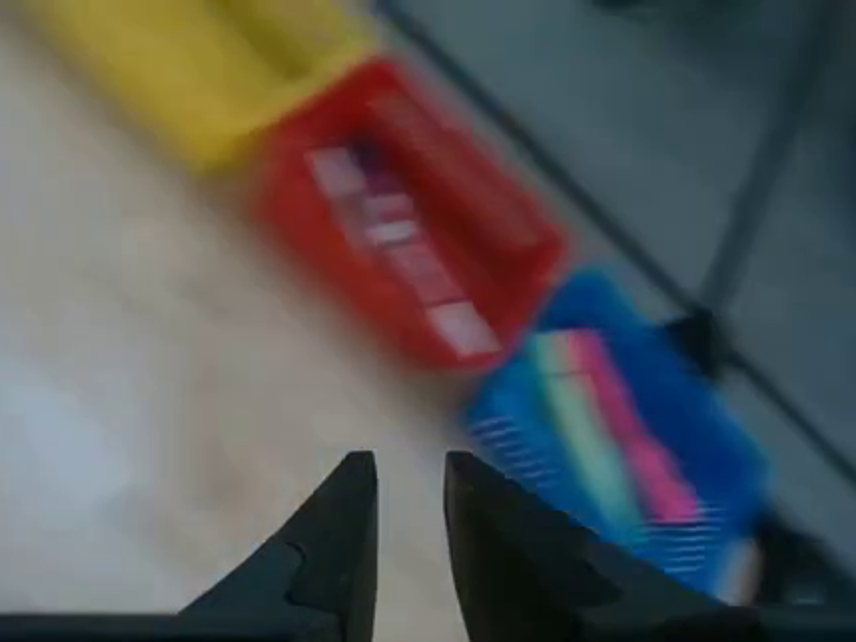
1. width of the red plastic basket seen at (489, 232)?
15.3 centimeters.
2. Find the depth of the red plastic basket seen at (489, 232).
38.3 centimeters.
